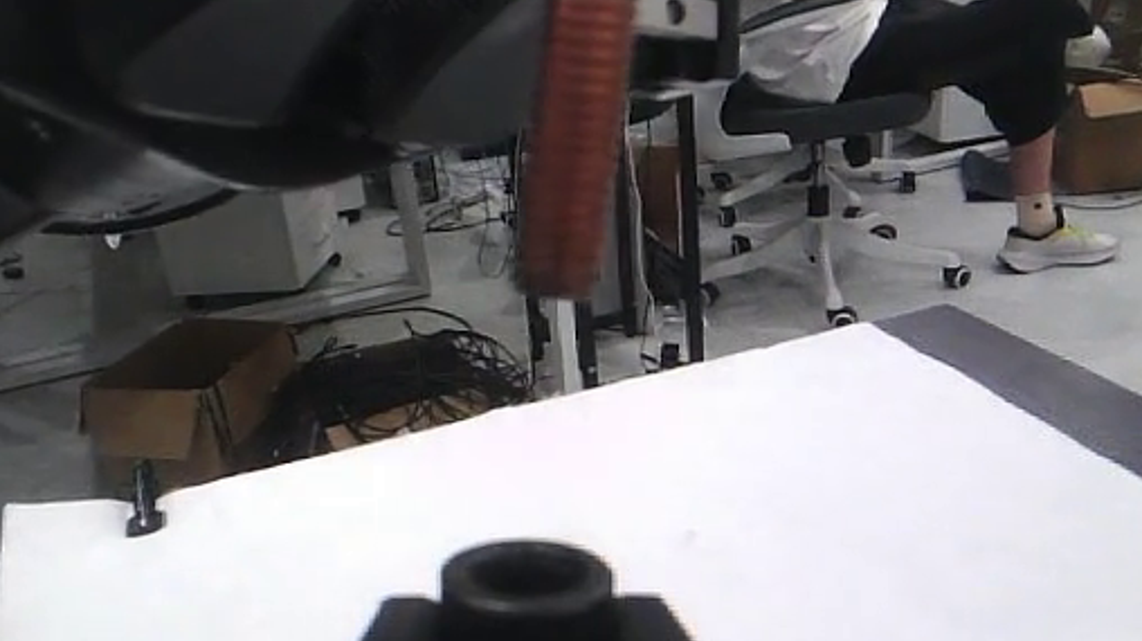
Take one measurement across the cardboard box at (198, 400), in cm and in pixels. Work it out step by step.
Physical span: about 38.1 cm
Endpoints: (82, 426), (284, 381)
Apparent span = sqrt((284 - 82)^2 + (426 - 381)^2) = 207 px
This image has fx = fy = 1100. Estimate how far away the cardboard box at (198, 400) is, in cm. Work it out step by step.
Depth = focal length * physical span / apparent span = 1100 * 38.1 / 207 = 202.5 cm
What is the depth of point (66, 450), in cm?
247.2
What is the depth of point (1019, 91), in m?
2.483
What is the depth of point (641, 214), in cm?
269.2
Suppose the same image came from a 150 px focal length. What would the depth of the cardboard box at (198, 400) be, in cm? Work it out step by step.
Depth = focal length * physical span / apparent span = 150 * 38.1 / 207 = 27.6 cm
